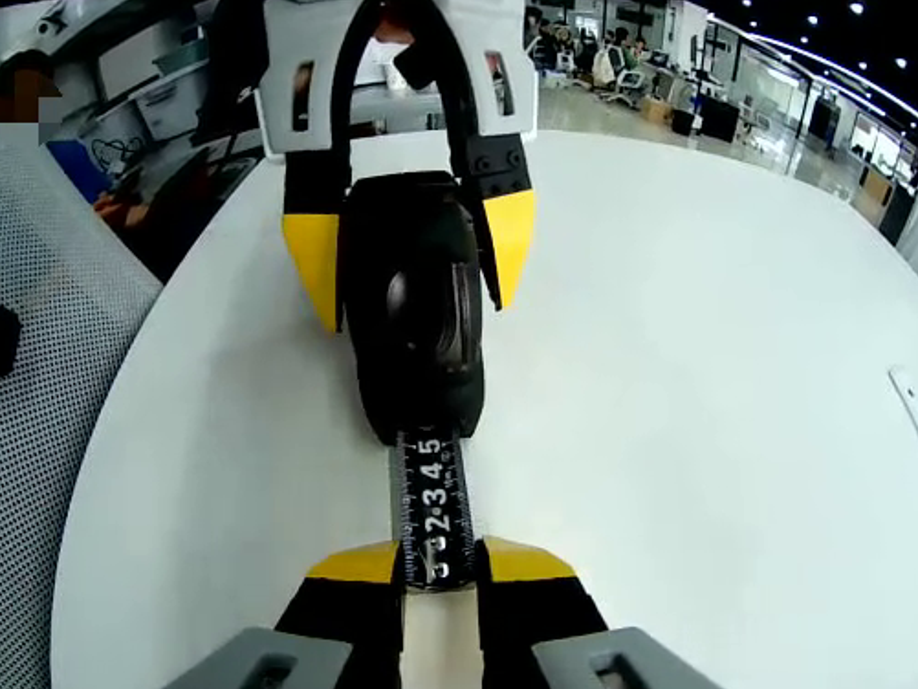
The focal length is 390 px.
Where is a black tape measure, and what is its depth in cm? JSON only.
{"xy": [435, 497], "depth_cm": 12.7}
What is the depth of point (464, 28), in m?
0.10
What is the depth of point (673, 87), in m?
2.86
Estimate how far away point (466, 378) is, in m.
0.13
